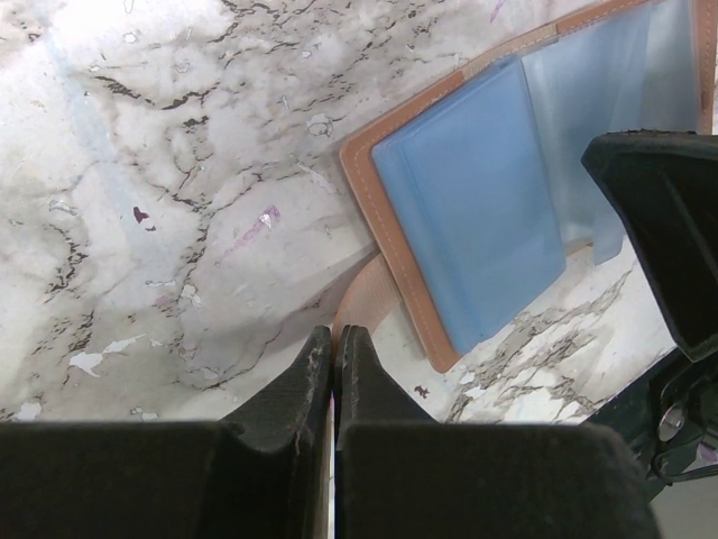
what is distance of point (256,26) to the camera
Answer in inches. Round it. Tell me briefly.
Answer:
Point (256,26) sits about 6 inches away.
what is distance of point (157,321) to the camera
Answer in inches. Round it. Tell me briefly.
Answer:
Point (157,321) sits about 6 inches away.
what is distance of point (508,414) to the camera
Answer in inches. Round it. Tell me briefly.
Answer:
Point (508,414) sits about 10 inches away.
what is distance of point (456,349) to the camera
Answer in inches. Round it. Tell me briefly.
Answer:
Point (456,349) sits about 8 inches away.
